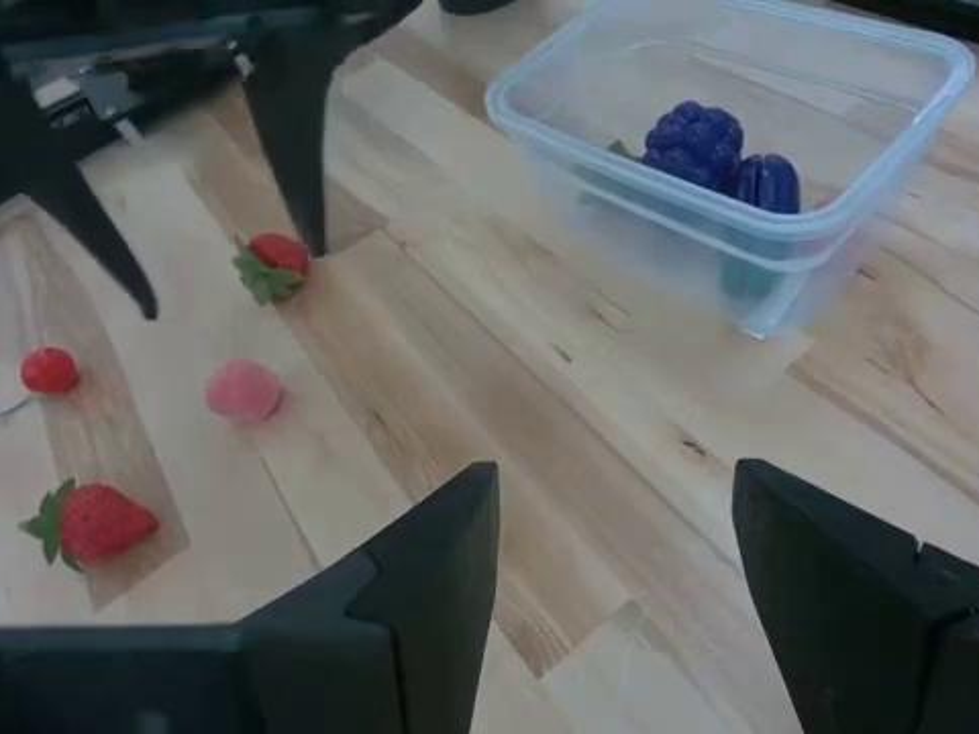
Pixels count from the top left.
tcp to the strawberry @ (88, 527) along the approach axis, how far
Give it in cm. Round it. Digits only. 14
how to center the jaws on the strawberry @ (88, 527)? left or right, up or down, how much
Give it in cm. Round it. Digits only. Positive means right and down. -21, 11
